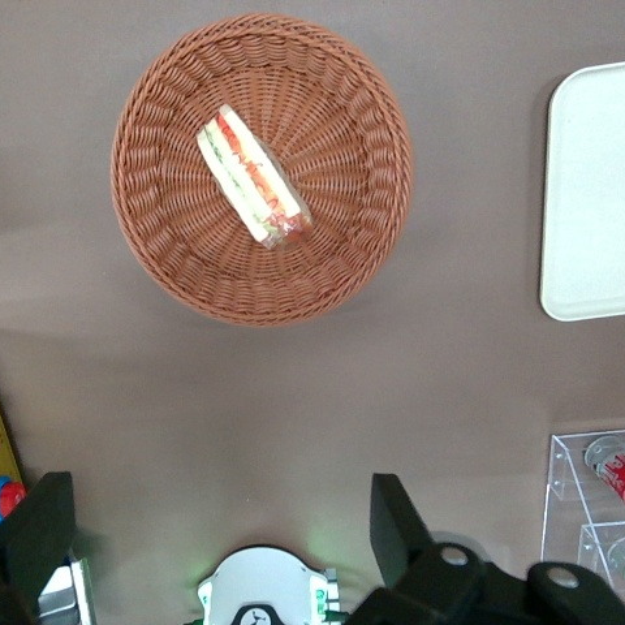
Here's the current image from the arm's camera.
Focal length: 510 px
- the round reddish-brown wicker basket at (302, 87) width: 288 millimetres
